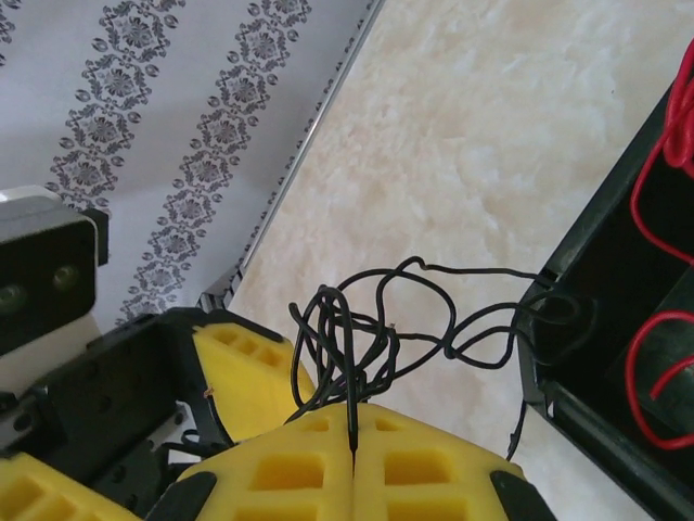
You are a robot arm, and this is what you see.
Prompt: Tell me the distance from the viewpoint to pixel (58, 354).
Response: 0.16 meters

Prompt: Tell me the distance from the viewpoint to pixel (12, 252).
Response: 0.13 meters

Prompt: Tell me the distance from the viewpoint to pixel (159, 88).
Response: 0.51 meters

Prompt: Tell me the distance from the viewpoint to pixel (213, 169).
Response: 0.58 meters

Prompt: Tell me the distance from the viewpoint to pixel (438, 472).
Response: 0.07 meters

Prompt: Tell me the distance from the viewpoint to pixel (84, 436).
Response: 0.16 meters

